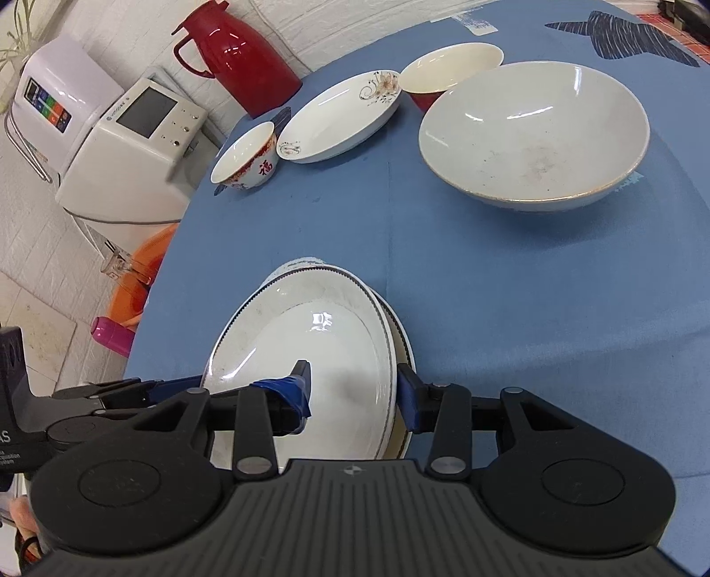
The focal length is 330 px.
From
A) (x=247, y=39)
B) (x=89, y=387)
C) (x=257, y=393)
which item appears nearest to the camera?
(x=257, y=393)

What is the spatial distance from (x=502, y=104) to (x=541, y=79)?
0.131 ft

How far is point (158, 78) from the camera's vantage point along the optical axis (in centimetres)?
60.1

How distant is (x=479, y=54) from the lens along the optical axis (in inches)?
9.96

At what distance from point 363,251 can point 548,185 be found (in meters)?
0.148

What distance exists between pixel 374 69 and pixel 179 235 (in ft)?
1.429

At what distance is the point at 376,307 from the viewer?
14.4 centimetres

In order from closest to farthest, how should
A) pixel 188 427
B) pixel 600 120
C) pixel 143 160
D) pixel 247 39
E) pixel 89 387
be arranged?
pixel 188 427 < pixel 600 120 < pixel 89 387 < pixel 247 39 < pixel 143 160

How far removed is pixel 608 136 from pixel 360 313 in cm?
19.3

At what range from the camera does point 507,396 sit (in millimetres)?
83

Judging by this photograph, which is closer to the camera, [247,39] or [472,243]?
[472,243]

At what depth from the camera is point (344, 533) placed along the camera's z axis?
0.132 ft

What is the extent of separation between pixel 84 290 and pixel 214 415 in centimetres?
106.4

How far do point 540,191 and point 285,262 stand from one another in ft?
0.741

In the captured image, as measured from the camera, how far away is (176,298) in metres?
0.400

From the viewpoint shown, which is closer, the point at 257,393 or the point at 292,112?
the point at 257,393

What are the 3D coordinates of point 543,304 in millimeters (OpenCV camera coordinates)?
(108, 9, 167)

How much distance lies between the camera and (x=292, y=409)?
0.096m

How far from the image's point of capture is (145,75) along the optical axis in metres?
0.584

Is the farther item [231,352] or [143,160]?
[143,160]

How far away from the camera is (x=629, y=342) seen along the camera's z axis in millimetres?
129

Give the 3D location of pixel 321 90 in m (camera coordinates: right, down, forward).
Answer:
(-0.059, -0.360, 0.524)

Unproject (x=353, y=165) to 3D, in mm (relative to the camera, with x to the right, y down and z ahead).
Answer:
(-1, -128, 331)
